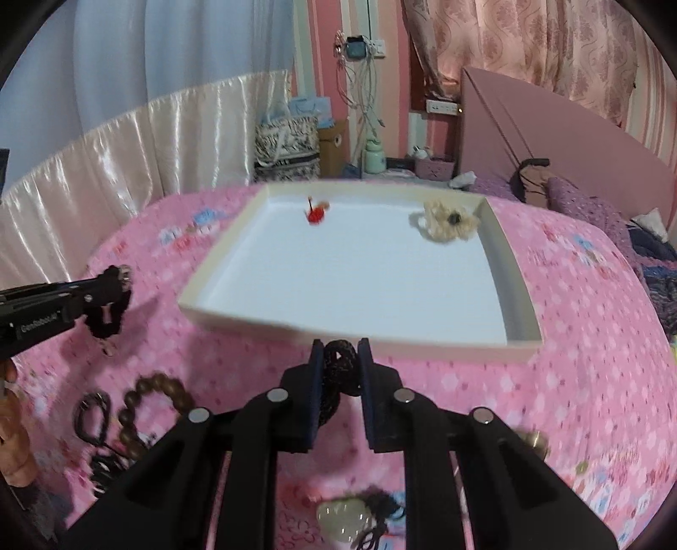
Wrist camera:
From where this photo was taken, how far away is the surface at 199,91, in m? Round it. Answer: 0.47 m, roughly.
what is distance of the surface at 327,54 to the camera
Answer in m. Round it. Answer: The surface at 327,54 sits about 0.86 m away.
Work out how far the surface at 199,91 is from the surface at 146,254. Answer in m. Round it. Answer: Estimated: 0.47 m.
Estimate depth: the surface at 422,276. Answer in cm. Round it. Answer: Depth: 27 cm.
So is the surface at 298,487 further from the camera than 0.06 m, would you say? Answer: yes
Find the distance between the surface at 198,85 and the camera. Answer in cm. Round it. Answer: Close to 46 cm.
